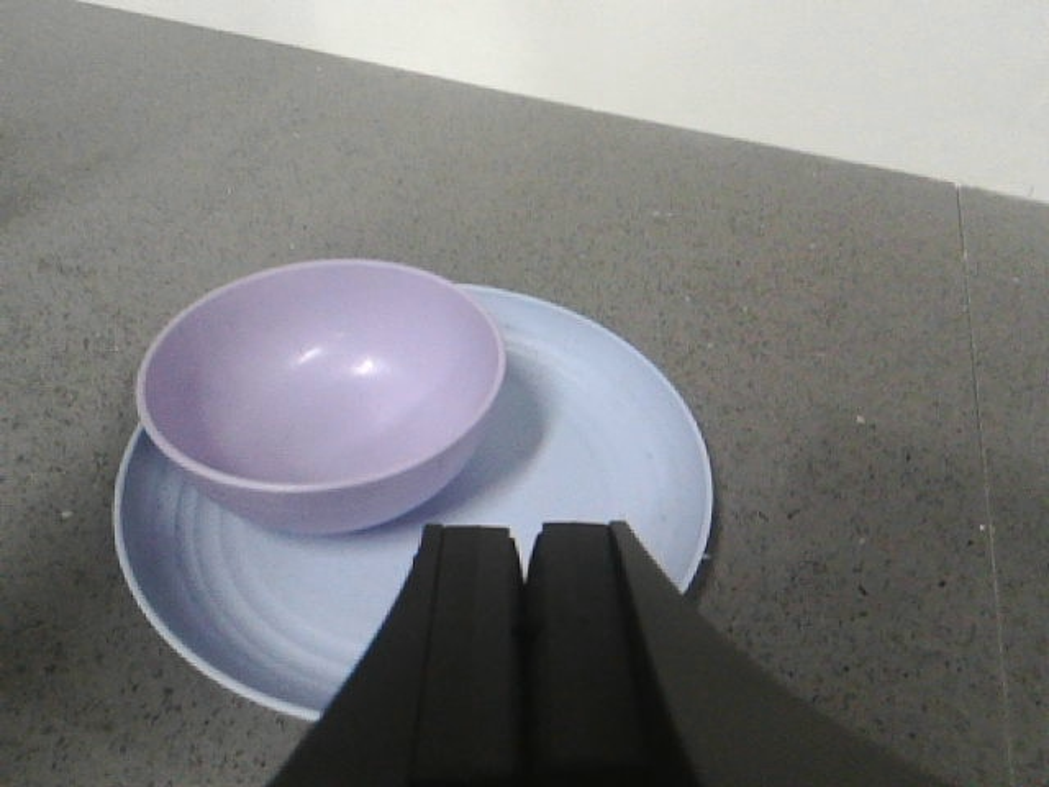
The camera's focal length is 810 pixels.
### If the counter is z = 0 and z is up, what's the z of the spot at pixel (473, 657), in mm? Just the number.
184

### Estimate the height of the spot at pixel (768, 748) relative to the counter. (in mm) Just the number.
195

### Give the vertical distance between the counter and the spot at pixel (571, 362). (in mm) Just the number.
15

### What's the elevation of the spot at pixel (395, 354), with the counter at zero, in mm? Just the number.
28

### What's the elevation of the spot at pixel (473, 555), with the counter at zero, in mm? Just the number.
176

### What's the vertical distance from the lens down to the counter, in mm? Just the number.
259

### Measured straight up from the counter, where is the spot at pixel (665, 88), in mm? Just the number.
27

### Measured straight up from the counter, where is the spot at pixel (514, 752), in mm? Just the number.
189

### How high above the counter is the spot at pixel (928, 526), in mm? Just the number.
0

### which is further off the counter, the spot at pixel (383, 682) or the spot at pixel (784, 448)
spot at pixel (383, 682)

